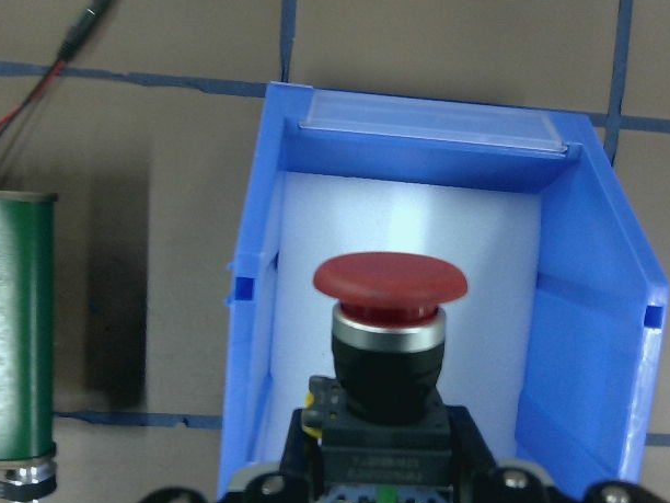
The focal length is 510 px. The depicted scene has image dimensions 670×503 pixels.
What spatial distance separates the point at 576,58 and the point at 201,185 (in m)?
0.277

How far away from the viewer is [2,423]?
0.291 metres

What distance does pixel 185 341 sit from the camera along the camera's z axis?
36.3 centimetres

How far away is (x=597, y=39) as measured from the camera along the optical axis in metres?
0.356

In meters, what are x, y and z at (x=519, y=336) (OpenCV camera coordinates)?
(0.125, 0.058, 0.343)

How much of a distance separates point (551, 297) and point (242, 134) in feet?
0.757

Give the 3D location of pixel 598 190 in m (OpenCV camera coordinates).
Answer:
(0.145, -0.034, 0.278)

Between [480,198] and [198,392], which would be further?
[198,392]

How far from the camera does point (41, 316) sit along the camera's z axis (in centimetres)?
29.4

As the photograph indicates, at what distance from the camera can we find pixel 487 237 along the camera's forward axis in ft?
1.105

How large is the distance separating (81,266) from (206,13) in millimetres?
192

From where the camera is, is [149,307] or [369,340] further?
[149,307]

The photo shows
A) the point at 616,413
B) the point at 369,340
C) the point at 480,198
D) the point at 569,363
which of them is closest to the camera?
the point at 369,340

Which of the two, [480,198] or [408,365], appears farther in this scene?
[480,198]

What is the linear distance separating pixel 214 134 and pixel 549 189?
0.226 meters

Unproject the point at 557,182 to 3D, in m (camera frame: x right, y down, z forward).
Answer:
(0.140, -0.043, 0.319)

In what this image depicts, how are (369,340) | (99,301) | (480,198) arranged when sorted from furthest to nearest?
(99,301) > (480,198) > (369,340)

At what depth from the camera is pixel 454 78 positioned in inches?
13.96

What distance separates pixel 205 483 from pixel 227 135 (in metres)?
0.252

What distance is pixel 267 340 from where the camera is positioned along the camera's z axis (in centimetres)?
30.1

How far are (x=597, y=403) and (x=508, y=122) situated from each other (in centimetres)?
16.6

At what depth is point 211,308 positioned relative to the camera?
1.186ft

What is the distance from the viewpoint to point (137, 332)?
361mm
